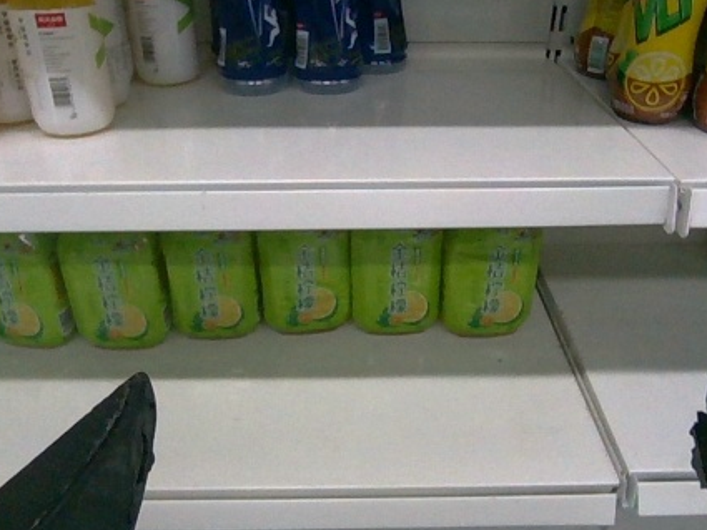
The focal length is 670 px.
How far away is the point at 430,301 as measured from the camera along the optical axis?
718 mm

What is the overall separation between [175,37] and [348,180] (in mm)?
288

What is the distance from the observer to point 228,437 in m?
0.626

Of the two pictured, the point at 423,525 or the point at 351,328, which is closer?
the point at 423,525

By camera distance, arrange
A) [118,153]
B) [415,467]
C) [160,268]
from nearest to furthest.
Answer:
[118,153] → [415,467] → [160,268]

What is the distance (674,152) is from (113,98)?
1.549ft

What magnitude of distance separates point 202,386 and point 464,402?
0.262 m

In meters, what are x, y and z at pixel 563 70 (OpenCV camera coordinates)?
(0.228, -0.213, 0.715)

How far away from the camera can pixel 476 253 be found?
0.673 meters

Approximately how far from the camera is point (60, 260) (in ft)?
2.183

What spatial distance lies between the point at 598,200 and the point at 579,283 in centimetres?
36.4

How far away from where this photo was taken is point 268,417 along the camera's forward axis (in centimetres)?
64.4

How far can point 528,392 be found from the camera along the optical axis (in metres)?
0.671

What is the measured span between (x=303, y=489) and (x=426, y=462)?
11.2 centimetres

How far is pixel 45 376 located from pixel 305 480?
0.986 ft

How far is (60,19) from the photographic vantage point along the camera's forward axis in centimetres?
49.4

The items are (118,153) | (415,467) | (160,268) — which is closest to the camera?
(118,153)

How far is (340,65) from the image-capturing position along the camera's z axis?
0.637 m

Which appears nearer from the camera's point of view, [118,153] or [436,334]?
[118,153]

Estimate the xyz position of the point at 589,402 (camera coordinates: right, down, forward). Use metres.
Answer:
(0.232, 0.136, 0.658)

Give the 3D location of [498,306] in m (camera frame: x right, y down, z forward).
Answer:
(0.153, 0.043, 0.708)

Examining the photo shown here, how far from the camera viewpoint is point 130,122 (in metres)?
0.581

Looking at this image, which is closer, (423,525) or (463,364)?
(423,525)
